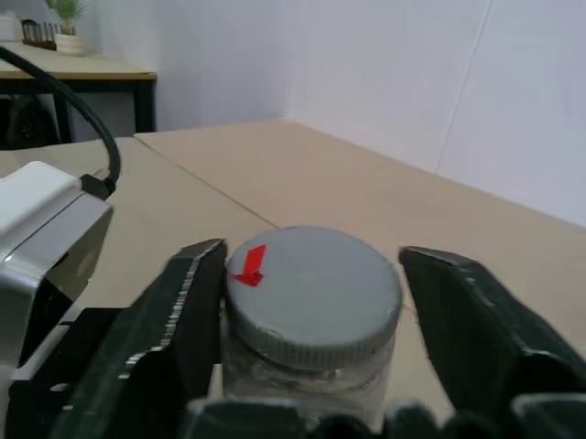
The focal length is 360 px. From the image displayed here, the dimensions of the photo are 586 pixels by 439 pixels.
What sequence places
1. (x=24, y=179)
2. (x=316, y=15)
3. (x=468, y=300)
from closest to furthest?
(x=468, y=300), (x=24, y=179), (x=316, y=15)

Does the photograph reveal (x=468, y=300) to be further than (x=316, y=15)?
No

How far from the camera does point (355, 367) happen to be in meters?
0.075

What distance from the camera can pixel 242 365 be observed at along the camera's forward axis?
8.2cm

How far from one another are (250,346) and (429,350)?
0.135ft

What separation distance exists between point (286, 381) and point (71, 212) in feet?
0.260

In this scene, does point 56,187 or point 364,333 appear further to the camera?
point 56,187

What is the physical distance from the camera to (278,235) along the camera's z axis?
101 millimetres

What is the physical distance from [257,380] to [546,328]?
0.058 metres

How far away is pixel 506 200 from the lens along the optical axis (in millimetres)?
604

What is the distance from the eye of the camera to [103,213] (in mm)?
114

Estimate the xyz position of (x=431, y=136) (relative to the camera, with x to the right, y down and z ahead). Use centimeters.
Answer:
(27.7, -15.5, 69.6)

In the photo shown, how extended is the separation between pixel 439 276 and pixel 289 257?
0.036m

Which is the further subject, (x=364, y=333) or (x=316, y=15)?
(x=316, y=15)

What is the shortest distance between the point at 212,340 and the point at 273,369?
0.048ft

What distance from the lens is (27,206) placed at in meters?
0.095

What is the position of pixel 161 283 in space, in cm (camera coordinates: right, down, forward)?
(-2.5, 1.3, 7.0)

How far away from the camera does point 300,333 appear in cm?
7.2

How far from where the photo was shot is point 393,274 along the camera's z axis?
3.55 inches

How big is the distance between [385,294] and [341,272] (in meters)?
0.012

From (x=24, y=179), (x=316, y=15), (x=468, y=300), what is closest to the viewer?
(x=468, y=300)

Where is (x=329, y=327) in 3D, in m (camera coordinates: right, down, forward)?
(0.008, 0.023, 0.074)

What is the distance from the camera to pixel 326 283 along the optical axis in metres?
0.086
